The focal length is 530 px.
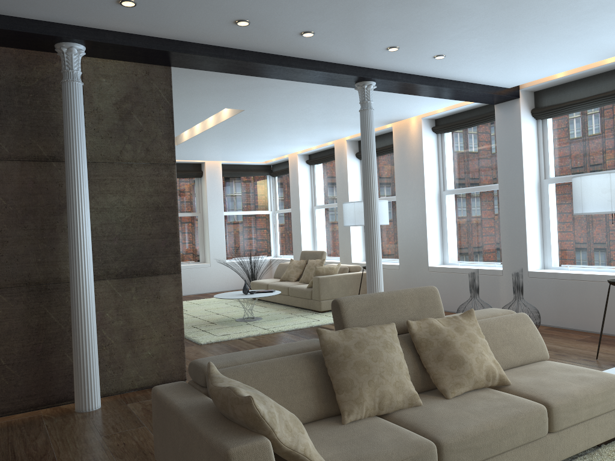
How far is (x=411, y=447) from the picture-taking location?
2330 millimetres

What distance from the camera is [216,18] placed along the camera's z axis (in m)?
4.09

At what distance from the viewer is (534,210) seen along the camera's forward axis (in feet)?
22.6

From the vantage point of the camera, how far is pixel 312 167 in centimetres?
1180

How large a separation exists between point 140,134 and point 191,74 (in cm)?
108

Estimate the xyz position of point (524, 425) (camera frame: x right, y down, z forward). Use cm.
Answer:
(108, 98, 266)

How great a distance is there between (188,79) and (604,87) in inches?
186

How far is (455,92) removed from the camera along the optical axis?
20.9 feet

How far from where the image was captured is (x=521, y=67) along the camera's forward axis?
5804 millimetres

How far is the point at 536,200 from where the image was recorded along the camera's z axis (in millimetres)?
6923

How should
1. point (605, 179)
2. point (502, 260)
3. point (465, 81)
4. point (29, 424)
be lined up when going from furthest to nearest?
1. point (502, 260)
2. point (465, 81)
3. point (605, 179)
4. point (29, 424)

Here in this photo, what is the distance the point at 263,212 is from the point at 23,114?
9.09 metres

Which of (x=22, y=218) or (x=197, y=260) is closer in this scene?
(x=22, y=218)

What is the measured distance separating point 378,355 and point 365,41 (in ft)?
10.1

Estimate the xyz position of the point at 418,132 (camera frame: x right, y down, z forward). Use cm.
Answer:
(175, -154, 841)

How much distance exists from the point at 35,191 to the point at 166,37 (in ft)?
5.41

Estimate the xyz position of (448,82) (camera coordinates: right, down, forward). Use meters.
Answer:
(1.62, -1.71, 6.15)

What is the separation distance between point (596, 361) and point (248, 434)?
4117 millimetres

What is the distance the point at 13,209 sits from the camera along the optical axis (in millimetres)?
4221

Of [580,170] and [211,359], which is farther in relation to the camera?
[580,170]

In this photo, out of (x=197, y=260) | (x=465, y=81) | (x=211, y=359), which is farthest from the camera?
(x=197, y=260)

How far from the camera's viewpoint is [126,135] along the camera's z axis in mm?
4686

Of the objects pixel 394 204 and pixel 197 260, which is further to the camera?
pixel 197 260
